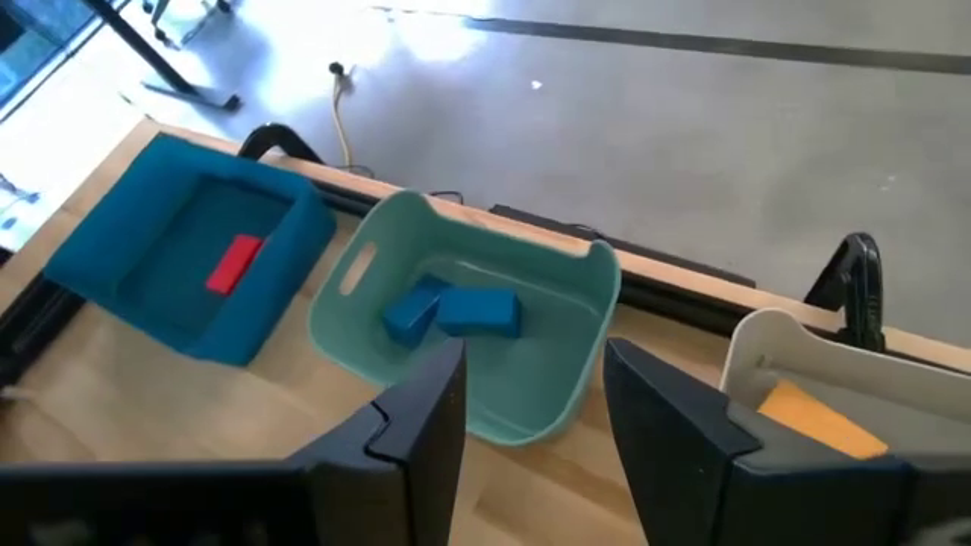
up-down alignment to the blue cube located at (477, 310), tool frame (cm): down 10.2
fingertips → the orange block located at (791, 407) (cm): 25.5
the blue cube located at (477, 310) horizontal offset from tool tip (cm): left 2.5
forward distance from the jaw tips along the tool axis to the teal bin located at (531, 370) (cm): 23.1
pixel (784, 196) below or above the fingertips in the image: above
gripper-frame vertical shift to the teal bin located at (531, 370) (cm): down 14.5
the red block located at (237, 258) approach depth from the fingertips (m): 0.353
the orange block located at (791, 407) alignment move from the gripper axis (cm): right 16.6, then down 12.2
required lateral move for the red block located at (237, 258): left
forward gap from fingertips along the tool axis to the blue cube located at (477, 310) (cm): 24.8
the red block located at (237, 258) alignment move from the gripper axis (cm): left 26.2, then down 9.6
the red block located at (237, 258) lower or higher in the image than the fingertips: higher
